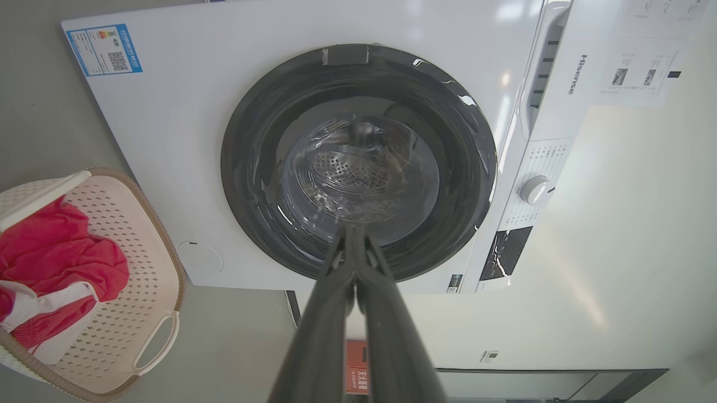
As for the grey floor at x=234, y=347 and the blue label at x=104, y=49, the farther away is the grey floor.
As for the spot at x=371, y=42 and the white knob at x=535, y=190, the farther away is the white knob at x=535, y=190.
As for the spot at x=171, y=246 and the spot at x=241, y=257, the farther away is the spot at x=241, y=257.
